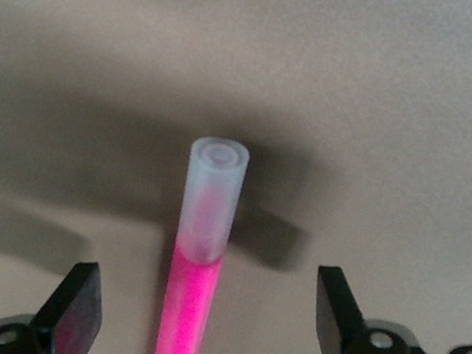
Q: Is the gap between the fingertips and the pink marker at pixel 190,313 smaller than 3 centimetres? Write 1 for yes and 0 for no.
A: 1
